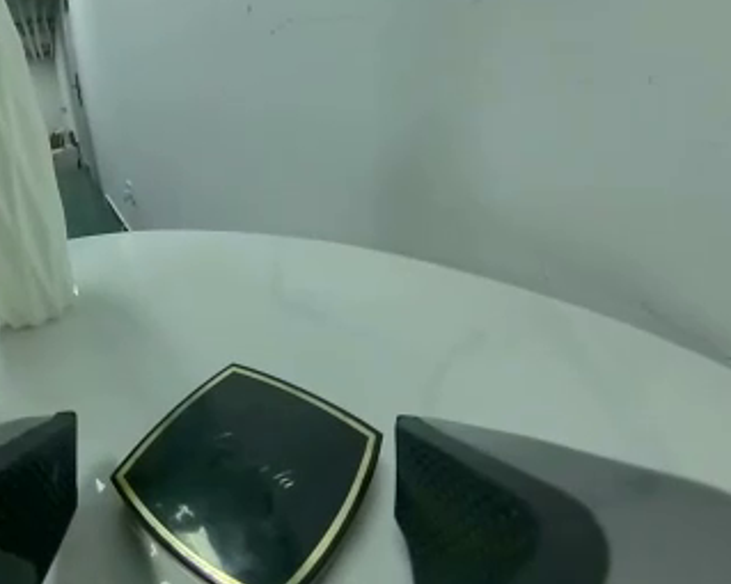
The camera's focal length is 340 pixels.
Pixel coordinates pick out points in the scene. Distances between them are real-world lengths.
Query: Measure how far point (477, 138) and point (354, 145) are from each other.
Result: about 14.0 cm
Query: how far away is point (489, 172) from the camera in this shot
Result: about 28.0 cm
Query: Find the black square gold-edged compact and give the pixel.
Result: (253, 484)
